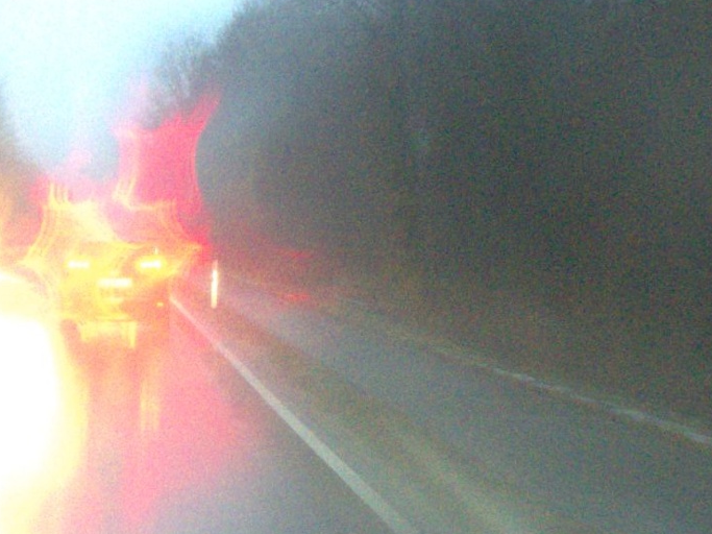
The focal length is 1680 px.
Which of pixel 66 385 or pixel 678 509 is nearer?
pixel 678 509

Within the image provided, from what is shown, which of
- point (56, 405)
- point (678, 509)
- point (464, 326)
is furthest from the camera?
point (464, 326)

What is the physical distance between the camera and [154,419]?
25388 millimetres

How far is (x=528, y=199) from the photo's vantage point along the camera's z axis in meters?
36.5

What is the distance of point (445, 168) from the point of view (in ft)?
149

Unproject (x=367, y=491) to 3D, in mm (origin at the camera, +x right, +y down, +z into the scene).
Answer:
(68, 1361, 10793)

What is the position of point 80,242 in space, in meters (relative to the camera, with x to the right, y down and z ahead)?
(-4.15, -0.35, 25.19)

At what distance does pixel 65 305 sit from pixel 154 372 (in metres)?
1.67

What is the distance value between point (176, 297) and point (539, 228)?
42.0 feet

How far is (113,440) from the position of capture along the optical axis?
82.5ft

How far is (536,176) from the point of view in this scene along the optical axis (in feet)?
117

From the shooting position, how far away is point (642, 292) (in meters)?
29.2

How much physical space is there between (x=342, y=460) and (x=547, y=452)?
217 cm

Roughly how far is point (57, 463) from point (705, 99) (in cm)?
1138

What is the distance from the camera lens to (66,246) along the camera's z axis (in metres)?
25.0

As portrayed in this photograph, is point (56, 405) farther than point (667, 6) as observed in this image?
No

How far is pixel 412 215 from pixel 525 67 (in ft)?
44.7

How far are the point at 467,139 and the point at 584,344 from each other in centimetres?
1333

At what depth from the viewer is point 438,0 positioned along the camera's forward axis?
3723 centimetres

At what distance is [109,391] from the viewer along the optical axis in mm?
25143

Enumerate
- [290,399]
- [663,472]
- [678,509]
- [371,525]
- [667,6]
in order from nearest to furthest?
[371,525], [678,509], [663,472], [290,399], [667,6]

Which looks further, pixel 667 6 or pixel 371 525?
pixel 667 6

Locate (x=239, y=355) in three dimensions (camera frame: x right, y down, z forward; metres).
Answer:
(-1.54, 1.11, 22.22)
